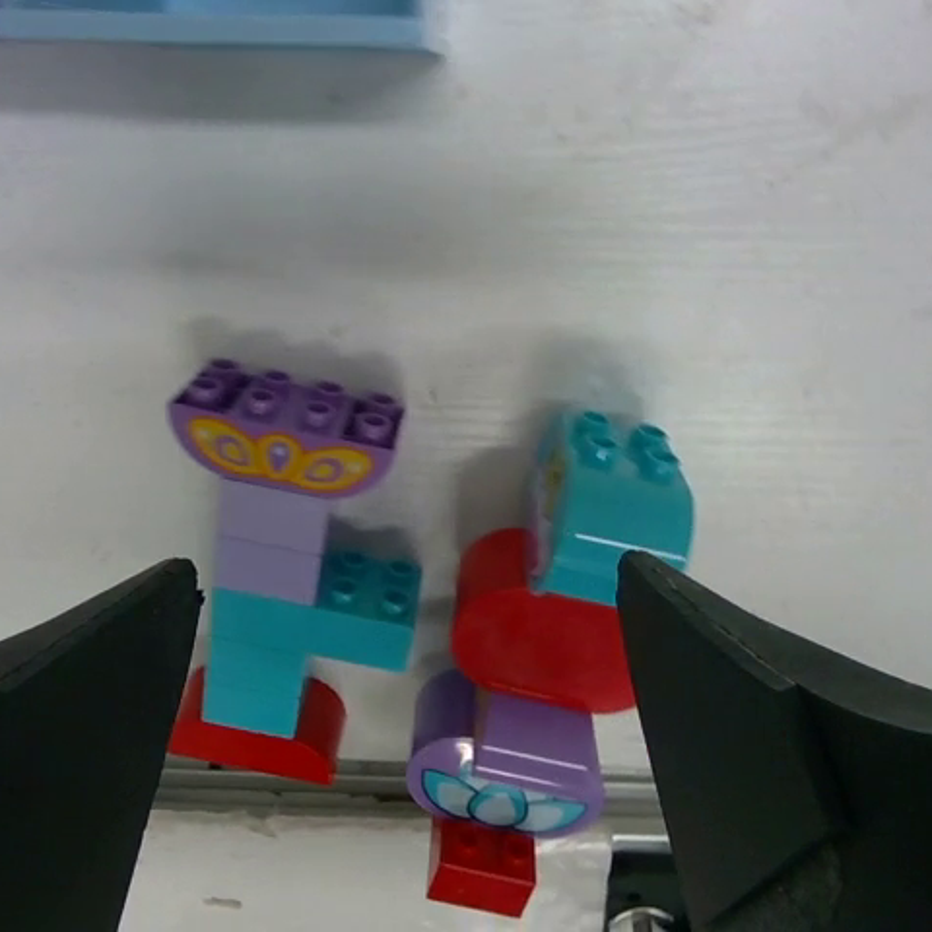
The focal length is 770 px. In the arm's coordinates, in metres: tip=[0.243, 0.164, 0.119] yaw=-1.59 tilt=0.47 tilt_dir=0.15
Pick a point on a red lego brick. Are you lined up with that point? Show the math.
Red lego brick: pixel (482, 868)
Spot straight below the gripper: (443, 410)
Error right in the picture ≈ 0.015 m
Error up in the picture ≈ -0.132 m
Picture right, in the arm's axes = (cos(yaw), sin(yaw)) = (cos(-1.59), sin(-1.59)) = (-0.019, -1.000)
Picture up, in the arm's axes = (-sin(yaw), cos(yaw)) = (1.000, -0.019)
Move = error right × picture right + error up × picture up = 0.015 × (-0.019, -1.000) + (-0.132) × (1.000, -0.019) = (-0.132, -0.012) m
Target = tip + move = (0.243, 0.164) + (-0.132, -0.012) = (0.111, 0.152) m
Length of the move = √((-0.132)² + (-0.012)²) = 0.133 m
Lined up (within 0.02 m)? 0.133 ≥ 0.02, so no
